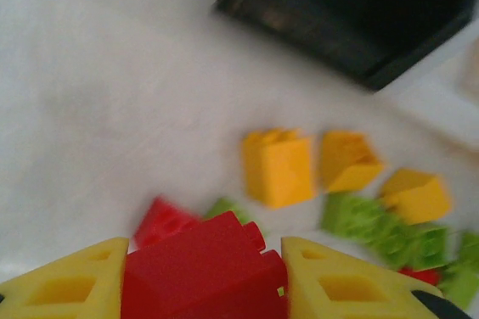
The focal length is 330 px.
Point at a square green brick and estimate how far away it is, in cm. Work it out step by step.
Position in the image: (429, 252)
Edge pixels: (428, 224), (428, 269)
Size in the image = 269 - 224 = 45 px
Physical size ≈ 3.5 cm
Depth = focal length × physical size / size in the image = 330 × 3.5 / 45 = 25.7 cm
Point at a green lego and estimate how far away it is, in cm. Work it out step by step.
Position in the image: (352, 216)
Edge pixels: (324, 208), (377, 224)
Size in the image = √((377 - 324)² + (224 - 208)²) = 55 px
Physical size ≈ 4.1 cm
Depth = focal length × physical size / size in the image = 330 × 4.1 / 55 = 24.6 cm
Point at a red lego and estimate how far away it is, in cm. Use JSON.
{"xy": [205, 280], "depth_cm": 7.8}
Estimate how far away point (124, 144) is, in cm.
19.2
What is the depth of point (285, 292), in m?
0.08
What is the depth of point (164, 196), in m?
0.20
